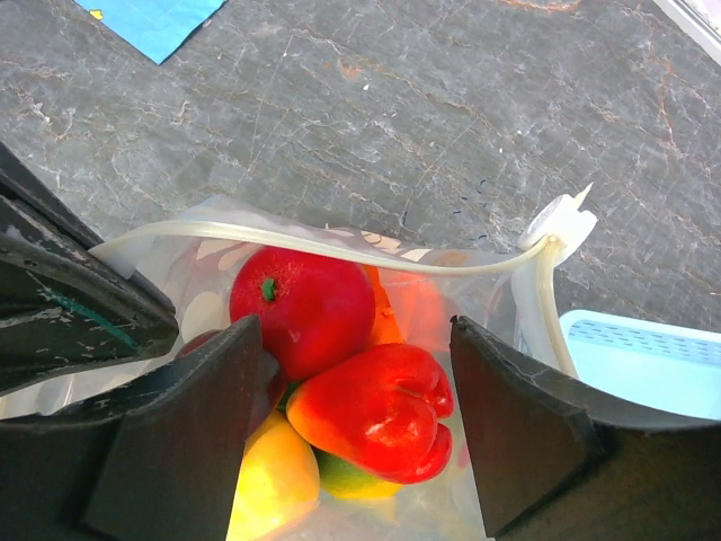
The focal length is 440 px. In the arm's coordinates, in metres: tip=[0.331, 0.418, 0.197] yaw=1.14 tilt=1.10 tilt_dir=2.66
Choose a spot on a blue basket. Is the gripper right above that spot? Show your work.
Blue basket: at (661, 366)
Going straight down, the gripper lands at: (343, 334)
Gap right in the image: about 0.253 m
Gap up in the image: about -0.019 m
Image right, in the arm's axes = (cos(yaw), sin(yaw)) = (cos(1.14), sin(1.14)) = (0.418, 0.909)
Image up, in the arm's axes = (-sin(yaw), cos(yaw)) = (-0.909, 0.418)
Move = gap right * image right + gap up * image up = 0.253 * (0.418, 0.909) + (-0.019) * (-0.909, 0.418) = (0.123, 0.222) m
New position = tip + move = (0.331, 0.418) + (0.123, 0.222) = (0.454, 0.640) m
Distance to move = sqrt(0.123^2 + 0.222^2) = 0.254 m
Lined up (within 0.02 m)? 0.254 >= 0.02, so no
